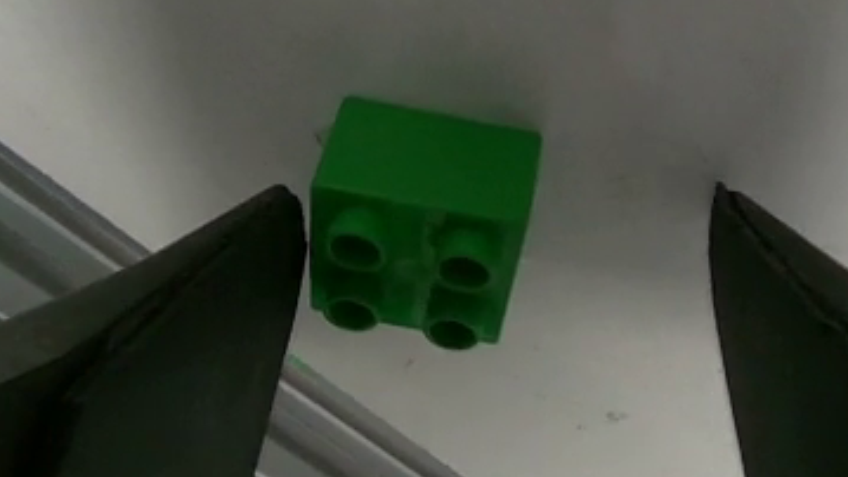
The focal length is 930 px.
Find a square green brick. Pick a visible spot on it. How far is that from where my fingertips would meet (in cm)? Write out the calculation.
Where the fingertips would meet: pixel (504, 206), depth ≈ 14.9 cm
Square green brick: pixel (421, 220), depth ≈ 13.5 cm
Ahead = object depth − fingertip depth = 13.5 − 14.9 = -1.4 cm
Right of the fingertips ≈ -1.1 cm
Down from the fingertips ≈ 0.0 cm
Straight-line distance = √(ahead² + right² + down²) = √((-1.4)² + (-1.1)² + 0.0²) = 1.8 cm
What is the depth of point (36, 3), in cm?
13.7
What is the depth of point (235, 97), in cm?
14.6
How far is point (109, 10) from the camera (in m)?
0.136
